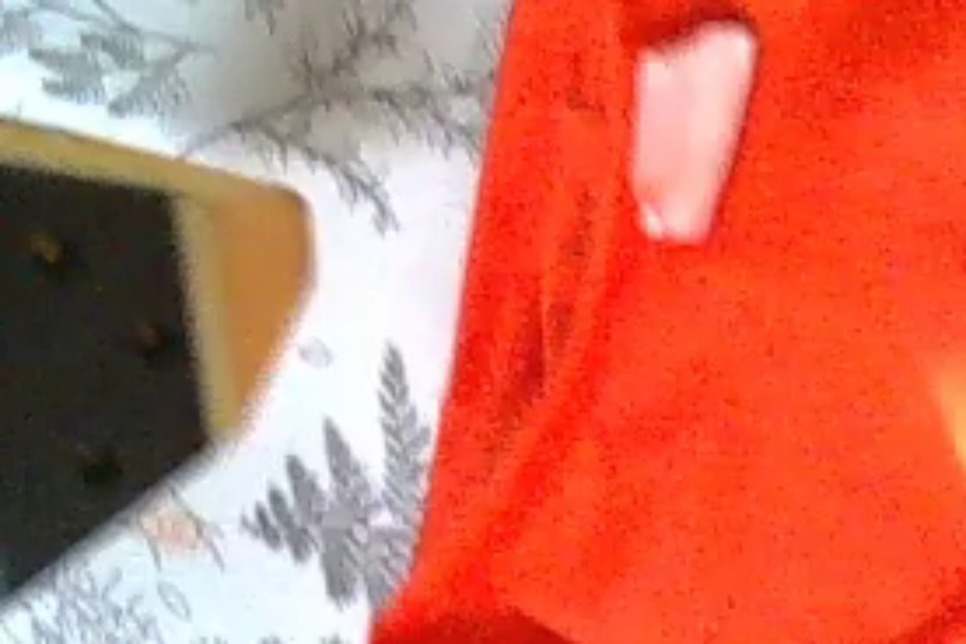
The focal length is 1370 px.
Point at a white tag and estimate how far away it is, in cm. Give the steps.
Pixel: (694, 127)
Endpoints: (670, 243), (701, 24)
Apparent size = sqrt((701 - 670)^2 + (243 - 24)^2) = 221 px
True size: about 2.8 cm
Depth = focal length * true size / apparent size = 1370 * 2.8 / 221 = 17.4 cm
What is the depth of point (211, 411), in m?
0.180
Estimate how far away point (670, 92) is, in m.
0.176
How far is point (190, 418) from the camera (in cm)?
17.8
